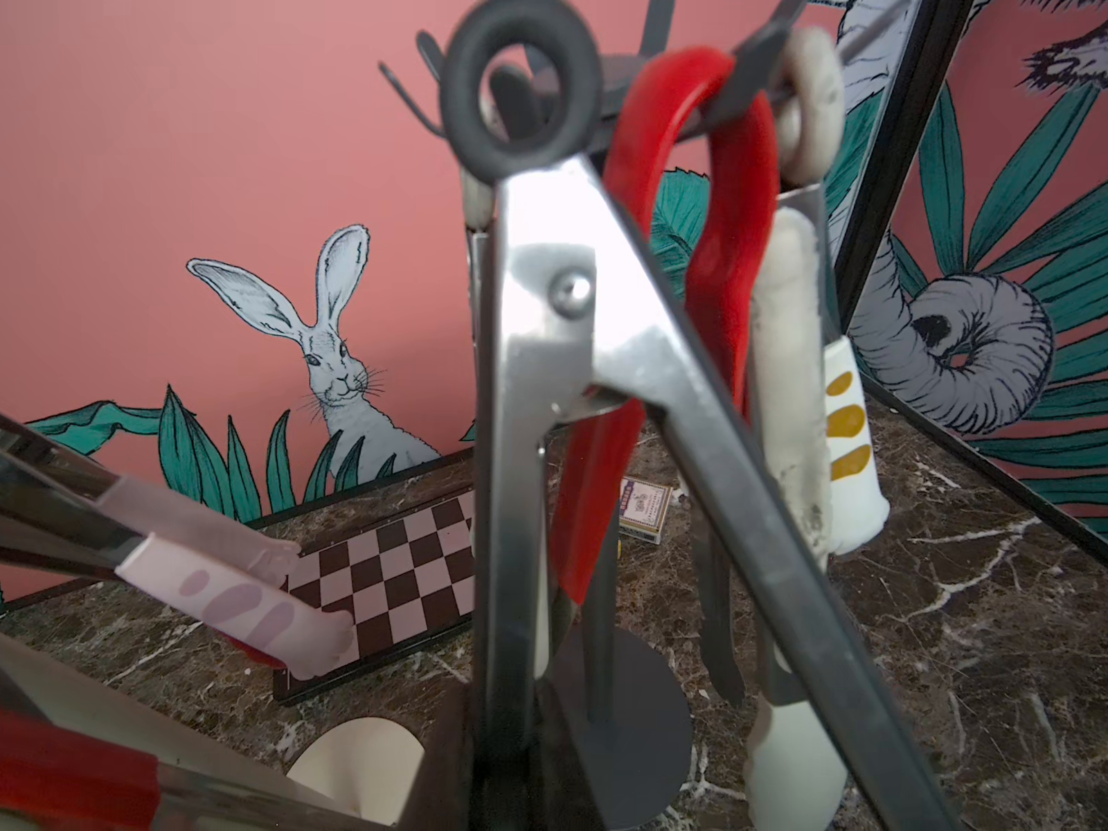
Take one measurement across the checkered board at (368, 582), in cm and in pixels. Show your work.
True size ≈ 13.2 cm
Endpoints: (349, 539), (400, 656)
Apparent size = √((400 − 349)² + (656 − 539)²) = 128 px
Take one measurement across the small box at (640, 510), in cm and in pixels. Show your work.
True size ≈ 6.2 cm
Endpoints: (635, 537), (647, 482)
Apparent size = √((647 − 635)² + (537 − 482)²) = 56 px
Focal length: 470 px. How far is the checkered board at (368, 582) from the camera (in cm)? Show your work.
Distance = focal length × true size / apparent size = 470 × 13.2 / 128 = 48.5 cm
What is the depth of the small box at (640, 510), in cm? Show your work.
Distance = focal length × true size / apparent size = 470 × 6.2 / 56 = 52.0 cm
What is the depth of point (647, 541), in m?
0.481
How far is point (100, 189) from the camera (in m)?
0.385
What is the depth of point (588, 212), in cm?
6.0
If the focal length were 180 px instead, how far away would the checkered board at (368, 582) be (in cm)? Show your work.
Distance = focal length × true size / apparent size = 180 × 13.2 / 128 = 18.6 cm
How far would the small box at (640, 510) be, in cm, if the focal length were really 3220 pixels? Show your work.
Distance = focal length × true size / apparent size = 3220 × 6.2 / 56 = 356.5 cm
